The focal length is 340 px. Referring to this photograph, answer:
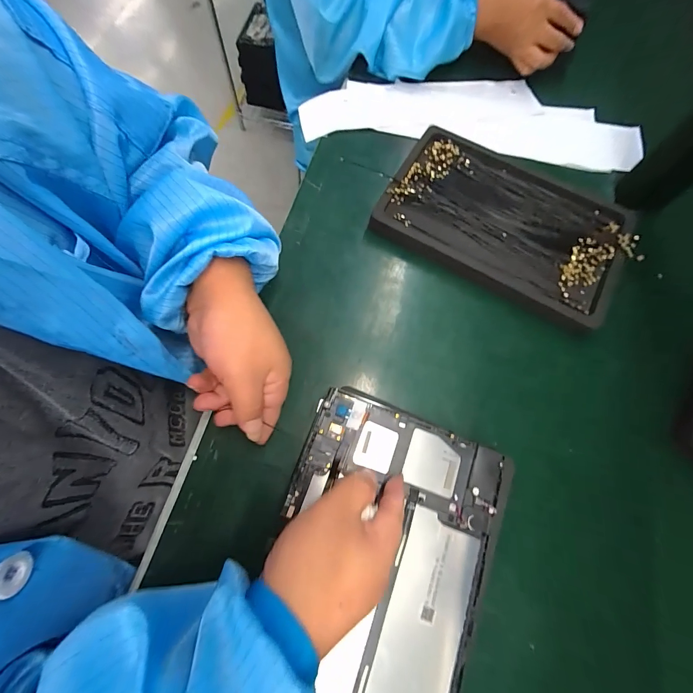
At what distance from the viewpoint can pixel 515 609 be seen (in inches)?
10.16

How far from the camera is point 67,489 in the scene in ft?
0.698

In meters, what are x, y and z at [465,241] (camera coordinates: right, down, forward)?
(0.124, -0.110, 0.353)

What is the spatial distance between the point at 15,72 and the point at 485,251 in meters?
0.355

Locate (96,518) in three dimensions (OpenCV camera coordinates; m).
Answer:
(-0.179, 0.123, 0.241)

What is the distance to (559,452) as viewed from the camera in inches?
11.70

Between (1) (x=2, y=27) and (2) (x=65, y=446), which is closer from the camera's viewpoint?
(1) (x=2, y=27)

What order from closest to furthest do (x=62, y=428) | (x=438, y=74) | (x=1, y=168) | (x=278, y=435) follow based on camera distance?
(x=1, y=168)
(x=62, y=428)
(x=278, y=435)
(x=438, y=74)

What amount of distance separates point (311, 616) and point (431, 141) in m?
0.446

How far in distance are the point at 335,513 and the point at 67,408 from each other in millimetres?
168

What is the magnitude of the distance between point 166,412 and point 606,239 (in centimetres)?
45.8

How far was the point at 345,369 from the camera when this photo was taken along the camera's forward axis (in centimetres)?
31.1

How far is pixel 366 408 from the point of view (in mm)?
273

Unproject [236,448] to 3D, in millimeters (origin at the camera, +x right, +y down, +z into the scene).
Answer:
(-93, 86, 285)

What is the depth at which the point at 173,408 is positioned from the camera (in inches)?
11.68

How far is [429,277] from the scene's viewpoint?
0.347 metres

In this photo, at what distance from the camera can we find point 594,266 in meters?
0.346

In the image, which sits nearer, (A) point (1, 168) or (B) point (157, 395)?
(A) point (1, 168)

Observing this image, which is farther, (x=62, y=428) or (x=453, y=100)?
(x=453, y=100)

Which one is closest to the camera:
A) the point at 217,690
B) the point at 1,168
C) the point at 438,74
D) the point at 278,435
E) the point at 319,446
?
the point at 217,690

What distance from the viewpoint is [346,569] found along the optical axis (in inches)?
6.88

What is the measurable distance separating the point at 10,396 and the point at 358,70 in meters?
0.505

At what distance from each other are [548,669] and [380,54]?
63.8 centimetres
